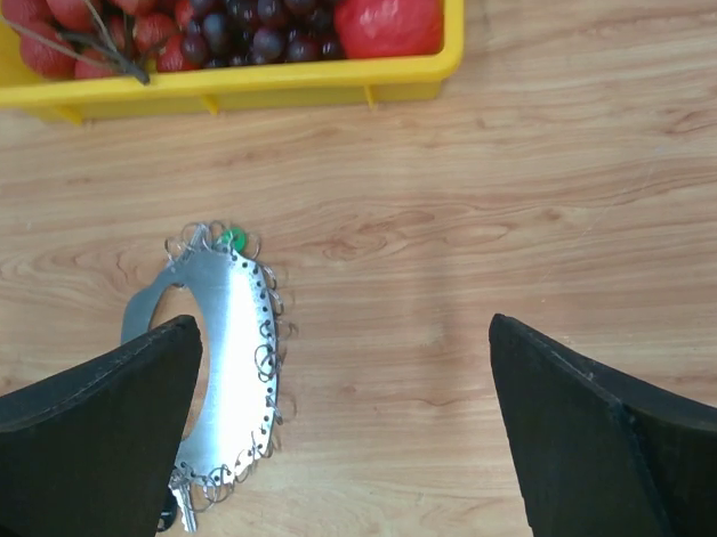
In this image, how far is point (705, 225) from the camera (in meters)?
0.321

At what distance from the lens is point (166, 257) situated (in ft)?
1.236

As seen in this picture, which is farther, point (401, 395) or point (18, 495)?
point (401, 395)

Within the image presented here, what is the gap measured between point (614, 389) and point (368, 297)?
26.2cm

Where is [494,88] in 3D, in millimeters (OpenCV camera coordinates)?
(100, -132, 360)

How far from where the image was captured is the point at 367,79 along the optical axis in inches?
12.30

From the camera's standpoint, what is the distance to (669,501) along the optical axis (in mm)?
67

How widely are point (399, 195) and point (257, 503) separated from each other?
0.777 ft

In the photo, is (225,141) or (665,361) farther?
(225,141)

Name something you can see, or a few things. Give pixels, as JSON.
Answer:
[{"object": "keyring", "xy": [236, 327]}]

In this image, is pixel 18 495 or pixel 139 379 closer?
pixel 18 495

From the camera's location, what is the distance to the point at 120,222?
38.9 cm

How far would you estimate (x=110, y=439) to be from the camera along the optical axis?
9.3 centimetres

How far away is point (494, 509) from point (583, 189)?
0.715 feet

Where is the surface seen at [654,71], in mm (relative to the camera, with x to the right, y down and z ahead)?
(206, -138, 344)

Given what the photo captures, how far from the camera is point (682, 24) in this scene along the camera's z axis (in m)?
0.347

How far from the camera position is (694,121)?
333 mm

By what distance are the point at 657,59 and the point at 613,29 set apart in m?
0.038
